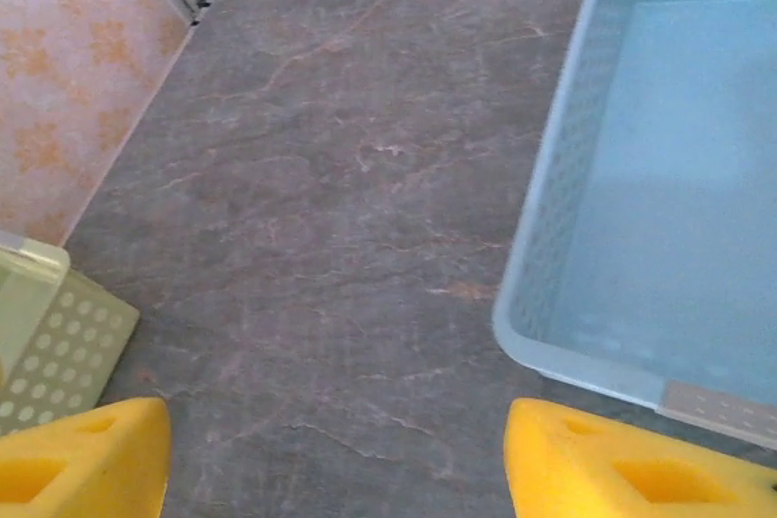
Between the small metal strip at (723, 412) and the pale yellow basket at (53, 331), which object is the farther one from the gripper's fingertips?

The pale yellow basket

would the blue basket at (639, 296) travel farther from the camera or closer to it on its way to the small metal strip?

Closer

Judging by the photo, is the blue basket at (639, 296) more to the left or more to the right than the pale yellow basket at (53, 331)?

Right

In the image, does the small metal strip appear up or down from the blue basket at (639, 296)?

Down

